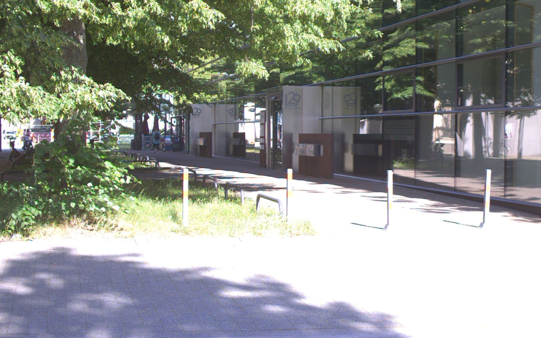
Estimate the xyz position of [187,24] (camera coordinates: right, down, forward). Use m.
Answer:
(-1.01, -1.76, 13.15)

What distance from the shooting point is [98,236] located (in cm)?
1481

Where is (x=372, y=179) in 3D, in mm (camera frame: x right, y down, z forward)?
(2708, 273, 28548)

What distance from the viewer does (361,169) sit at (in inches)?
1318

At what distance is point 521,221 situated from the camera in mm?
17776

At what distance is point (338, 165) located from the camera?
95.4 feet

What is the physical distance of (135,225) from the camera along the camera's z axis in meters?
15.3

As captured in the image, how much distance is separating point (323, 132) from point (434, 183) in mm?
6704

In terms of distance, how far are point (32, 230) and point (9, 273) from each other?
3.29 m

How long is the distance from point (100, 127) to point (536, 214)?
886cm

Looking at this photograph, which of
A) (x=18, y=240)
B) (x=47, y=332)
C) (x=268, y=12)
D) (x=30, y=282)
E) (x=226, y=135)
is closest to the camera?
(x=47, y=332)

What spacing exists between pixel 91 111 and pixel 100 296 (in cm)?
296

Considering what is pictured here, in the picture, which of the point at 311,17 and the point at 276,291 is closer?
the point at 276,291

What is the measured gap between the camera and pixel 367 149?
1326 inches

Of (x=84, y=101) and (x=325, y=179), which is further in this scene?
(x=325, y=179)

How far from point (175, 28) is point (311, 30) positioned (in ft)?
12.3

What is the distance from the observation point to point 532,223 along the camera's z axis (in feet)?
56.7

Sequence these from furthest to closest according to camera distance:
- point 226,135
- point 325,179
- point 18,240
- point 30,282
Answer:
point 226,135, point 325,179, point 18,240, point 30,282

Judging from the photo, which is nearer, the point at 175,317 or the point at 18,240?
the point at 175,317

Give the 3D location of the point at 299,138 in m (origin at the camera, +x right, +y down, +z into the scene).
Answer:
(0.90, -0.94, 33.47)

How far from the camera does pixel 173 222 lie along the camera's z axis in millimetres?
15750

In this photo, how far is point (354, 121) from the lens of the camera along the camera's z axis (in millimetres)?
33370

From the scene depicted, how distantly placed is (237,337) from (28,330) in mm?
1748
